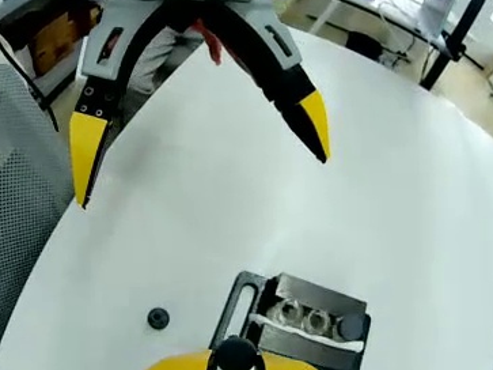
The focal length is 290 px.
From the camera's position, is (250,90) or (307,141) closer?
(307,141)

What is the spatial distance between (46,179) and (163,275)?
0.532 ft

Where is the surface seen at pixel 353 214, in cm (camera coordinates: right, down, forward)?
(12.0, 3.1, 30.6)

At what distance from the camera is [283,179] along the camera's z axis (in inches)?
12.34

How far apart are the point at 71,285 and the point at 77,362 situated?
0.234ft

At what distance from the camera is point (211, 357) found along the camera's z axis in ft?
0.32

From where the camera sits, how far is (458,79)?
8.653 ft

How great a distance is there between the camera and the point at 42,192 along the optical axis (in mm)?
249

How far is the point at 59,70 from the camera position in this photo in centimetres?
121.7

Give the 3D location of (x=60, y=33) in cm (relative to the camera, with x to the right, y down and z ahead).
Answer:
(-95.5, -83.8, 113.5)

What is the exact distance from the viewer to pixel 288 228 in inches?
11.14

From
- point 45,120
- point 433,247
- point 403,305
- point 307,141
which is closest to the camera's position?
point 307,141

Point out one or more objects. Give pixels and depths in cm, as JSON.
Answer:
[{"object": "vise handle", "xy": [233, 355], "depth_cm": 10.9}]

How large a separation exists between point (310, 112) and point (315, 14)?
109.16 inches

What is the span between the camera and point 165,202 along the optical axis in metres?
0.28

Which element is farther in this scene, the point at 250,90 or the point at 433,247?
the point at 250,90

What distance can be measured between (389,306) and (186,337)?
0.20 m

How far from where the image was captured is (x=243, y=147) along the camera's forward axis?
1.082 ft
